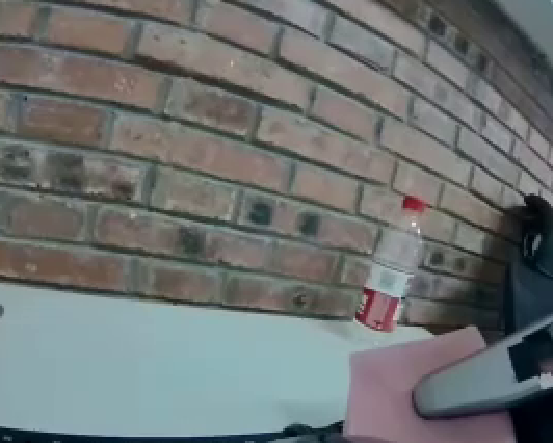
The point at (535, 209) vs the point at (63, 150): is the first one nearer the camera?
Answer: No.
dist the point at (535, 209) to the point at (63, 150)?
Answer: Roughly 849 millimetres.
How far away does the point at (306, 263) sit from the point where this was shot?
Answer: Roughly 485 millimetres.
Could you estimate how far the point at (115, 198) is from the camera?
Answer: Roughly 392 millimetres.
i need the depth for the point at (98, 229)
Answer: Roughly 389 millimetres.
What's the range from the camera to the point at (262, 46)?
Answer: Roughly 426 millimetres.
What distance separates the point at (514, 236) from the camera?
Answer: Roughly 650 millimetres.
